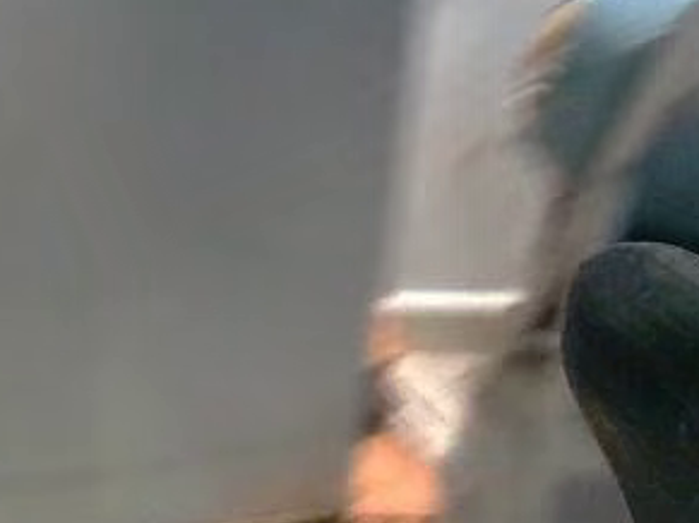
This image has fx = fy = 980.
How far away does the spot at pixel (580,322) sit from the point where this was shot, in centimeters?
10
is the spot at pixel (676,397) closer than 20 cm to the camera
Yes
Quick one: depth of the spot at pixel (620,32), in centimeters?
52
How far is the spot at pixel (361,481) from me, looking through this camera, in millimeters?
835
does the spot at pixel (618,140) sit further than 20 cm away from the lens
Yes
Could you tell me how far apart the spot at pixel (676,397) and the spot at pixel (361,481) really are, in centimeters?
77
